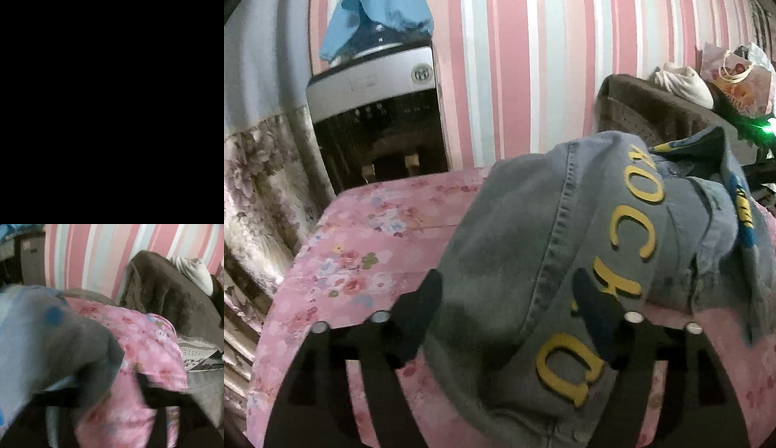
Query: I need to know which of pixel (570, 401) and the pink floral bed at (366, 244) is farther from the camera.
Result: Looks like the pink floral bed at (366, 244).
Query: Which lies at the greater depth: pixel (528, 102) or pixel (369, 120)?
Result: That's pixel (528, 102).
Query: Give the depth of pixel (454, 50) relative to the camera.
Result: Somewhere near 61.8 centimeters.
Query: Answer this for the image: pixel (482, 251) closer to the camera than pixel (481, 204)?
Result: yes
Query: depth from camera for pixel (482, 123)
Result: 81.3 centimeters, roughly.
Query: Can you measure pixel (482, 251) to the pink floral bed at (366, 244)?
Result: Estimated: 23.2 centimeters.
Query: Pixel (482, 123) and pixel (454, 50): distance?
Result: Around 30.9 centimeters, point to point.
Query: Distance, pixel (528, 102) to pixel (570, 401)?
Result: I'd say 89.5 centimeters.
